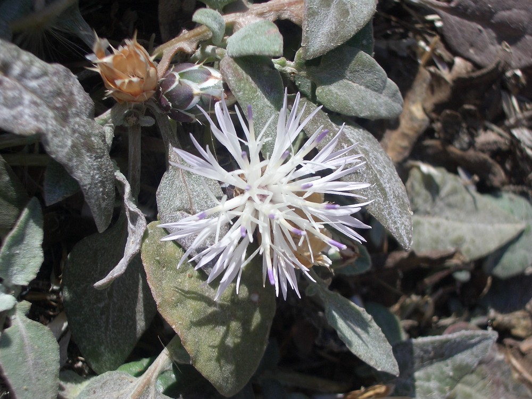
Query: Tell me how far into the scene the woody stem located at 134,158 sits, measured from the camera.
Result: Close to 15.9 cm.
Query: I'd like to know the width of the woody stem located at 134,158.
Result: Roughly 0.3 cm.
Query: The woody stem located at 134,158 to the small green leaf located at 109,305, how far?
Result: approx 3.3 cm
